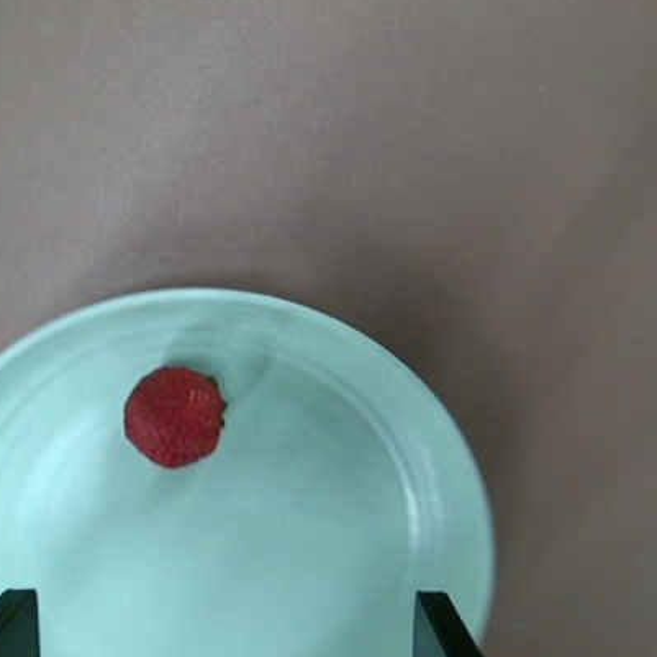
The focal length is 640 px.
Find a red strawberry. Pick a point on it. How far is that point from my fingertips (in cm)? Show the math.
Where the fingertips would meet: pixel (229, 604), depth ≈ 16.4 cm
Red strawberry: pixel (174, 407), depth ≈ 20.1 cm
Ahead = object depth − fingertip depth = 20.1 − 16.4 = 3.7 cm
Right of the fingertips ≈ -1.9 cm
Down from the fingertips ≈ -4.9 cm
Straight-line distance = √(ahead² + right² + down²) = √(3.7² + (-1.9)² + (-4.9)²) = 6.4 cm
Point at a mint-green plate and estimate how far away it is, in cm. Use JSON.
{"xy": [225, 595], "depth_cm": 23.5}
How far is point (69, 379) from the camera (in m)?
0.212
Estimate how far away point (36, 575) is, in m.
0.227
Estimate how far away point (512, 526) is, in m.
0.244
